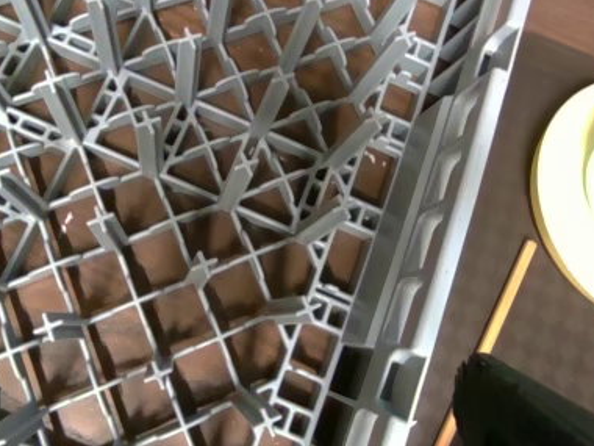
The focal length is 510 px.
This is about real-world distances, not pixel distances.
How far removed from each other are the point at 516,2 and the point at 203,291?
0.823 ft

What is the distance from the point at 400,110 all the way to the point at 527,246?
0.128 m

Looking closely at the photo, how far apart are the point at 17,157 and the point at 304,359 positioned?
0.222m

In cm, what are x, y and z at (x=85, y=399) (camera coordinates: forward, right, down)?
(29.4, -12.7, 10.7)

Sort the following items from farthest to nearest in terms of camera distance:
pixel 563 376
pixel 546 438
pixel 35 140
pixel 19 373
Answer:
1. pixel 563 376
2. pixel 35 140
3. pixel 19 373
4. pixel 546 438

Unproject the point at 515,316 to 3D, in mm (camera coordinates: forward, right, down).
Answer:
(369, 145, 63)

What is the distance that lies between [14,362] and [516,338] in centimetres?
32.3

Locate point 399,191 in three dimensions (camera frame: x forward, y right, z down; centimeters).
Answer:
(33.9, 6.4, -2.0)

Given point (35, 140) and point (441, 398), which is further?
point (441, 398)

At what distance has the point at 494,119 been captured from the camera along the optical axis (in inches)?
11.11

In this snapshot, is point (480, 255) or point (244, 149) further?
point (480, 255)

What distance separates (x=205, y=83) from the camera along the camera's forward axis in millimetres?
345

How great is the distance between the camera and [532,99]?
404 millimetres

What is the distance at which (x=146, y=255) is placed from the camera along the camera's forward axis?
31.7cm

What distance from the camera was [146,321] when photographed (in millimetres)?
307

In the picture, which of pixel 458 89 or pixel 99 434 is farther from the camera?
pixel 458 89

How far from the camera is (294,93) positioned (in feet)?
1.162

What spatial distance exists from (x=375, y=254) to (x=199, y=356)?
12.8cm

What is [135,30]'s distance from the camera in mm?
334

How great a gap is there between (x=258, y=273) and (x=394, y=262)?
0.273ft

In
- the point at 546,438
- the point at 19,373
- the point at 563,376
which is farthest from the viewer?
the point at 563,376

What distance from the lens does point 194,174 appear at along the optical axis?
1.082ft

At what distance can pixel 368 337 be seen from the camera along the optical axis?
0.303 metres
